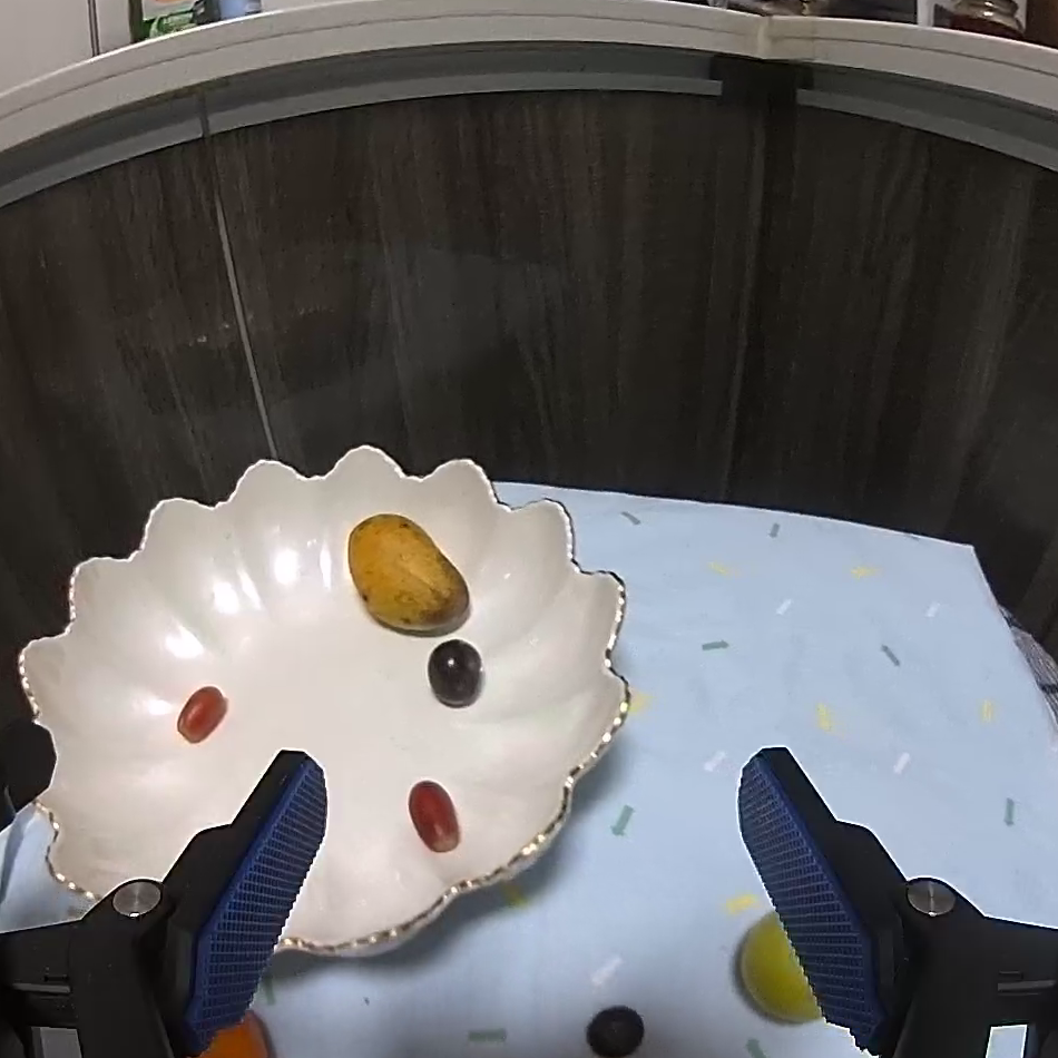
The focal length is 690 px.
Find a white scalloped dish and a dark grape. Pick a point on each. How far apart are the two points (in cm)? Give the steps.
White scalloped dish: pixel (255, 610), depth ≈ 36.8 cm
Dark grape: pixel (456, 672), depth ≈ 31.6 cm
Difference in the image plane ≈ 12.4 cm
Depth difference = 36.8 - 31.6 = 5.2 cm
Straight-line distance = sqrt(difference in the image plane^2 + depth difference^2) = sqrt(12.4^2 + 5.2^2) = 13.4 cm
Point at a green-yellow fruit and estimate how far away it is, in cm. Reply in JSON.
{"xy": [779, 972], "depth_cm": 19.7}
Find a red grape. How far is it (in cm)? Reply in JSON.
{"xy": [202, 713], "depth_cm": 30.5}
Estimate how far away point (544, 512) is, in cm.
34.2
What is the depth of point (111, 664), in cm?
30.8
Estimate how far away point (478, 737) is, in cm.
31.1
